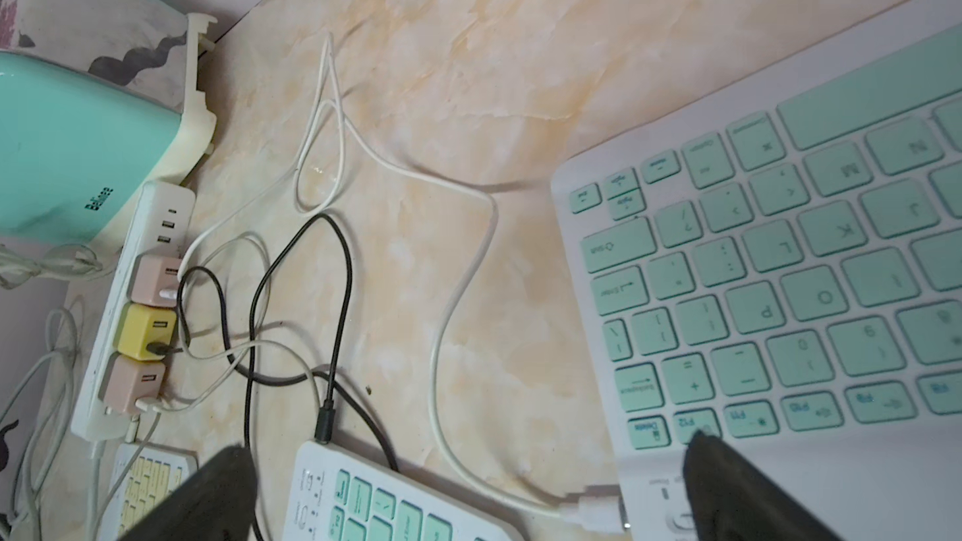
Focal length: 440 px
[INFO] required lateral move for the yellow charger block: left
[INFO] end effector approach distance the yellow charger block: 24.2 centimeters
